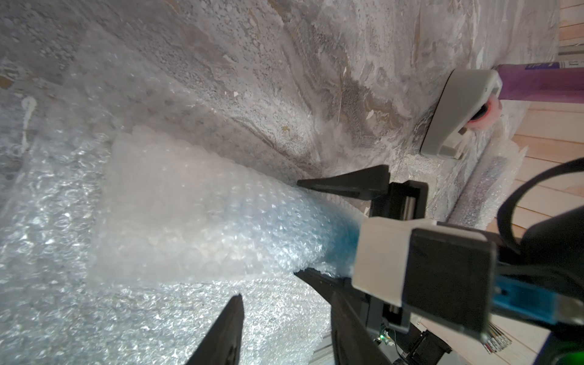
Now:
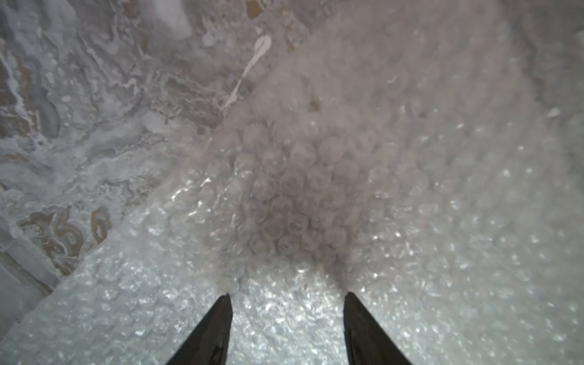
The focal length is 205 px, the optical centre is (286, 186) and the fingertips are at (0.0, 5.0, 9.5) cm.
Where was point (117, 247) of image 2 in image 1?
out of view
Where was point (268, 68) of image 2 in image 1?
[43, 117]
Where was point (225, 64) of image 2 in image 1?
[2, 124]
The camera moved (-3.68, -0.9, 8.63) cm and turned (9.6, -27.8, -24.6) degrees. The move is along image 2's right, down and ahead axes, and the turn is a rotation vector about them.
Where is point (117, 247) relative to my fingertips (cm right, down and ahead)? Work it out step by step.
Same point in image 1: out of view, so can't triangulate
Depth by eye ~ 10.3 cm
Right of the camera ~ -8.5 cm
Down from the camera ~ 2.9 cm
From the fingertips = (right, down, depth) - fingertips = (-8.5, 2.9, 10.3) - (0.0, 5.0, 9.5) = (-8.5, -2.1, 0.8) cm
Between the fingers? no
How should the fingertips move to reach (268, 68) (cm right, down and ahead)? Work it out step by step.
Same point in image 1: (43, 117)
Lens distortion: small
Without the rotation = (43, 117) rotated by (-9.6, 27.8, 24.6) degrees = (232, 120)
Disparity in y = 120 - 68 = 52 px
Pixels from centre = 120 - 186 = -66 px
Depth = (focal length * move down - pixels from centre * move ahead) / disparity = (205 * (-0.9) - (-66) * 8.63) / 52 = (-184.5 - (-569.58)) / 52 = 385.08 / 52 = 7.4 cm
Right of the camera ~ -0.7 cm
Down from the camera ~ -4.0 cm
From the fingertips = (right, down, depth) - fingertips = (-0.7, -4.0, 7.4) - (0.0, 5.0, 9.5) = (-0.7, -9.0, -2.1) cm
Between the fingers? no
